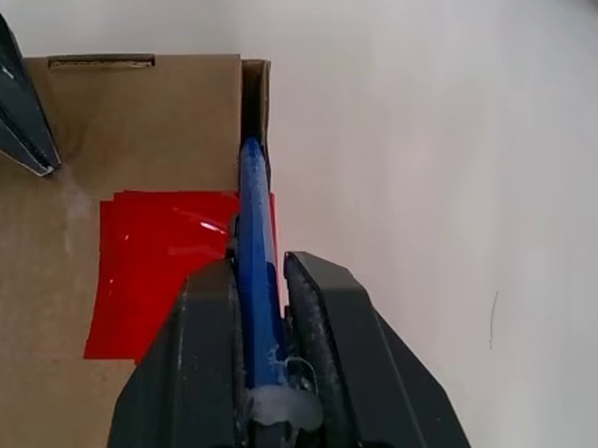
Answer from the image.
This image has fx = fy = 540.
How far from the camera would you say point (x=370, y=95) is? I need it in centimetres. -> About 22.9 centimetres
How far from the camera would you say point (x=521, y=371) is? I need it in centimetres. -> About 19.4 centimetres
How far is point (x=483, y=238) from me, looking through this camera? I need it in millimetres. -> About 211 millimetres
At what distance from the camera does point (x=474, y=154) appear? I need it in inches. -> About 8.8 inches
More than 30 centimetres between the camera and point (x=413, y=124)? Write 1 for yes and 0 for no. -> 0
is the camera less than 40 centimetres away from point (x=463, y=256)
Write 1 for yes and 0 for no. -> 1
